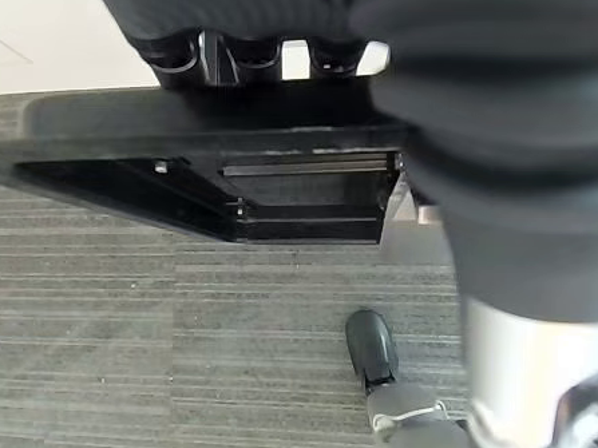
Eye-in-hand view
### What's the distance to the surface at (303, 405) from the camera position? (Unit: millimeters) Roughly is fine.
649

### the camera and the surface at (339, 368) less than 2000mm apart?
yes

### please estimate depth for the surface at (92, 248)
(Unit: millimeters) Roughly is fine.
750

### Give the depth of the surface at (130, 355) relative to the camera. (Unit: millimeters) Roughly is fine.
712

### Compute the depth of the surface at (407, 64) in camera coordinates. (Unit: millimeters) Roughly is fine.
64

